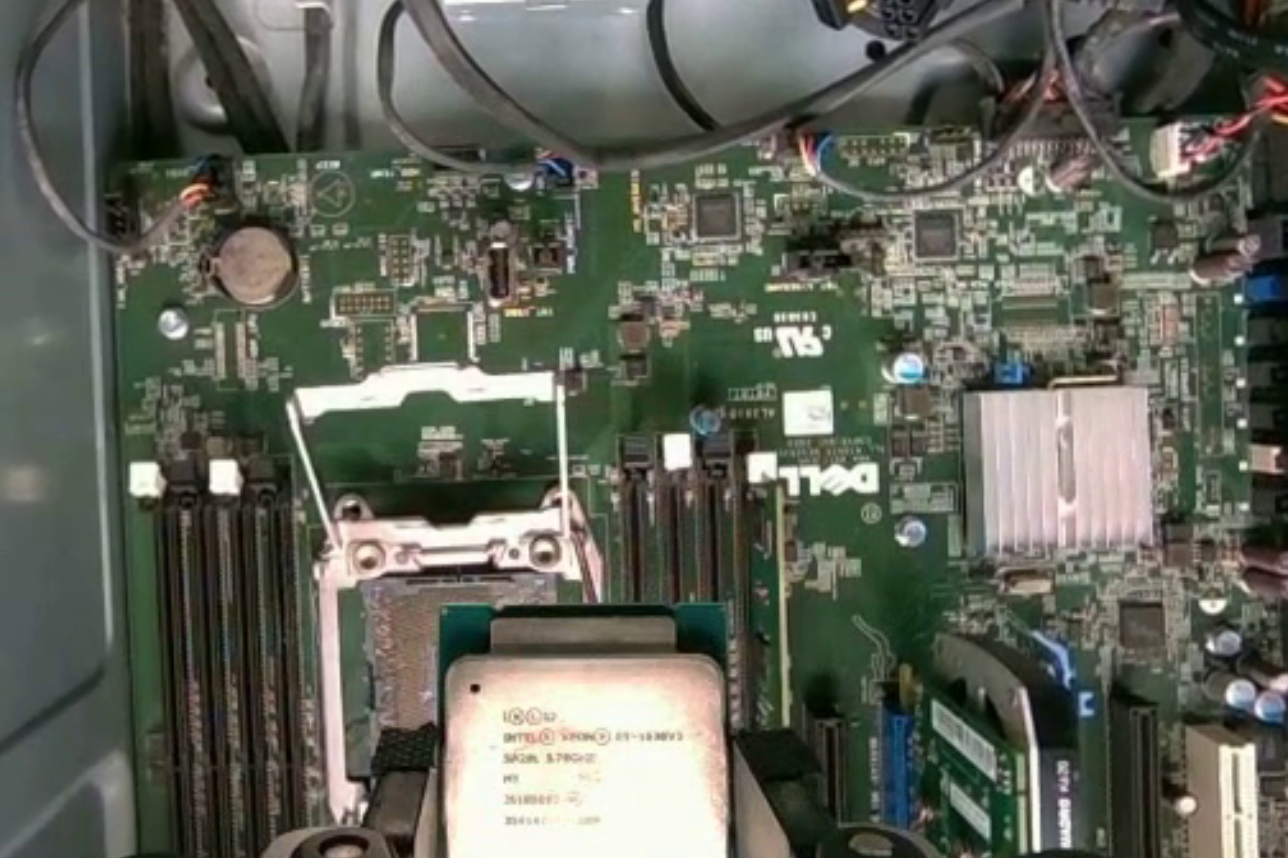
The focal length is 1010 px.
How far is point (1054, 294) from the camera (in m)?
0.267
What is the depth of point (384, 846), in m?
0.108
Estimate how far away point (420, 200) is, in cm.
27.0
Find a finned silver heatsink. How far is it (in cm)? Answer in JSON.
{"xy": [1061, 460], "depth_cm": 26.0}
